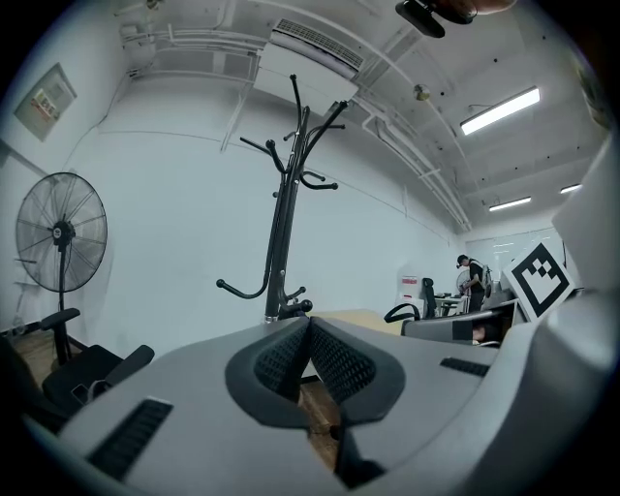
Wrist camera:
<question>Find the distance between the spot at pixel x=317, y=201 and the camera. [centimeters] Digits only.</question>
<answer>154</answer>
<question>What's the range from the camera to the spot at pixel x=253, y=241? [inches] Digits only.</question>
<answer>47</answer>
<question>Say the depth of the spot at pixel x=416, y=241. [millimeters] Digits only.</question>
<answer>2456</answer>
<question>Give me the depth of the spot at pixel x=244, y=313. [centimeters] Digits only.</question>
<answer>109</answer>
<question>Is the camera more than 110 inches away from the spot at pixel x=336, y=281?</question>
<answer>no</answer>
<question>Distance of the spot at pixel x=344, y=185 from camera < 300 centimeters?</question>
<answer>yes</answer>
